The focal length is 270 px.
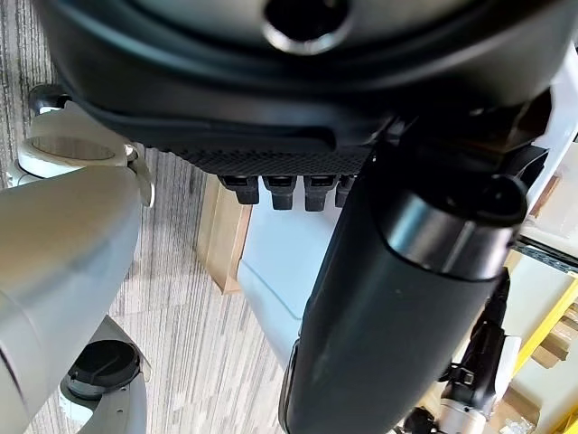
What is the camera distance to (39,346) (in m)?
0.115

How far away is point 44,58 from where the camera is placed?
17.20 inches

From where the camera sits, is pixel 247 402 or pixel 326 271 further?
pixel 247 402

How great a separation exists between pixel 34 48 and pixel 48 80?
0.160 ft

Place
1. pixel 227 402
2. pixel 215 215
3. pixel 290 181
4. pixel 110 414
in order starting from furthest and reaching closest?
pixel 227 402 → pixel 215 215 → pixel 110 414 → pixel 290 181

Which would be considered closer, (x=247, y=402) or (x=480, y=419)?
(x=480, y=419)

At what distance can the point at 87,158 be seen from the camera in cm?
23.4

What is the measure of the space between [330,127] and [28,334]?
0.475 ft

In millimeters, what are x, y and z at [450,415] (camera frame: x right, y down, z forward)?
(178, 225, 331)

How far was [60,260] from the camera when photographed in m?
0.133

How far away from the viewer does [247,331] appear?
96.9 cm

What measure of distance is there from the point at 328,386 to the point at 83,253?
0.470ft

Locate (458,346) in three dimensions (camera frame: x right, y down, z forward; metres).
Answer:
(0.035, 0.026, 0.061)

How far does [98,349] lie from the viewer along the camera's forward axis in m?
0.345

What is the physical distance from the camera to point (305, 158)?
0.242 feet

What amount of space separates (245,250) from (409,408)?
0.531m

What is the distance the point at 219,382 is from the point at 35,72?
0.984 m

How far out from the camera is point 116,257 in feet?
0.546

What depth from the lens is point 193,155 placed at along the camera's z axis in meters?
0.070

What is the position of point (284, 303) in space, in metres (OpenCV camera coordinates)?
(-0.030, 0.135, 0.491)

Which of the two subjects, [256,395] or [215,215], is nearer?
[215,215]

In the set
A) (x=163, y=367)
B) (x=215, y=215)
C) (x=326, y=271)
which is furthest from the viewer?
(x=163, y=367)

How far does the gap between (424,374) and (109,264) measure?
16.8 centimetres
